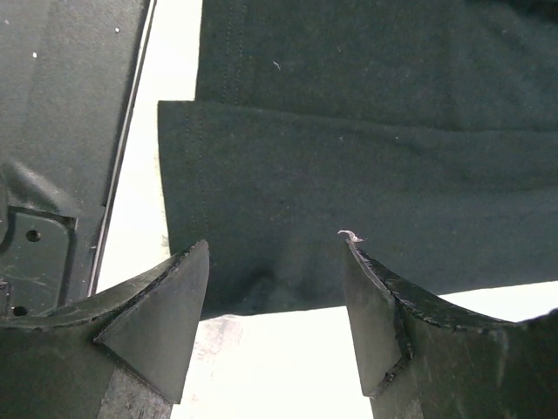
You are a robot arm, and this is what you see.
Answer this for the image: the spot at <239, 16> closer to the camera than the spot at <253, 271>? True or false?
true
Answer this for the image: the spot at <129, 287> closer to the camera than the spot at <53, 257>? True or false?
true
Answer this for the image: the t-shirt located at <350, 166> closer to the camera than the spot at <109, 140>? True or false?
false
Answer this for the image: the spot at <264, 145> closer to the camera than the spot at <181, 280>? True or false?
false
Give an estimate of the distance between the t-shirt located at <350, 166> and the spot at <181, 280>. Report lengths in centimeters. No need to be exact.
around 12 cm
